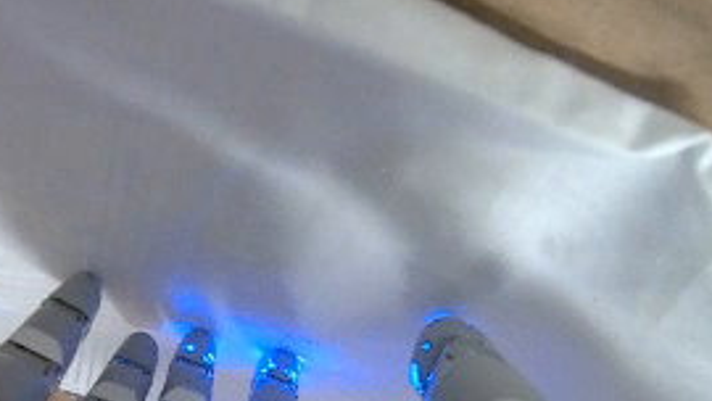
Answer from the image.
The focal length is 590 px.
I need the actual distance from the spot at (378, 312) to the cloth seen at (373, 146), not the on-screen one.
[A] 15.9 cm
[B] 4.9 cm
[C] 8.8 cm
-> B
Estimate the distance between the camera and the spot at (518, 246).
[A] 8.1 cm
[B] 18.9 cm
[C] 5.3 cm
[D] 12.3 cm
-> D
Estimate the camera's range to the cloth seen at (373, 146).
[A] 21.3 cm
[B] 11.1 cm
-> B
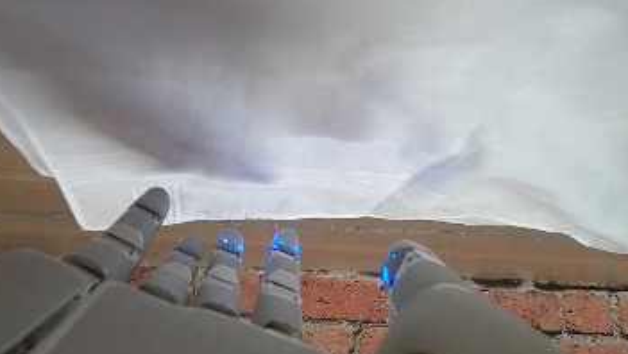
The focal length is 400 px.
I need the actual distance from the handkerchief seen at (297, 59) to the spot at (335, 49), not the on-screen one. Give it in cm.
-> 1.2 cm
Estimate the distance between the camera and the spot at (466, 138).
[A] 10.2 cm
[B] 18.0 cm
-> B
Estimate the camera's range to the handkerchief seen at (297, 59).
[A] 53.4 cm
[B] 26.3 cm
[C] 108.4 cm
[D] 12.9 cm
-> D
